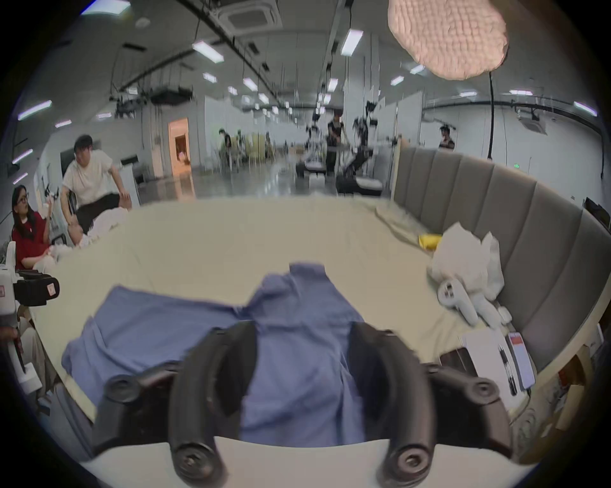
Input: Calculate the distance from the blue shirt at x=298, y=370 to pixel x=162, y=223.
Output: 837 mm
Input: I'd like to know how much farther pixel x=429, y=206 is than the blue shirt at x=298, y=370 from where the camera is.
Output: 419 mm
Input: What is the depth value of pixel x=231, y=317?
Output: 315 mm
Input: How far are pixel x=170, y=113 and pixel x=429, y=206 from each other?
Output: 8213 mm
Input: Pixel x=316, y=186 — depth?
Output: 3279 mm
Input: Out of pixel x=170, y=113 and pixel x=414, y=333, which is closer in?
Output: pixel x=414, y=333
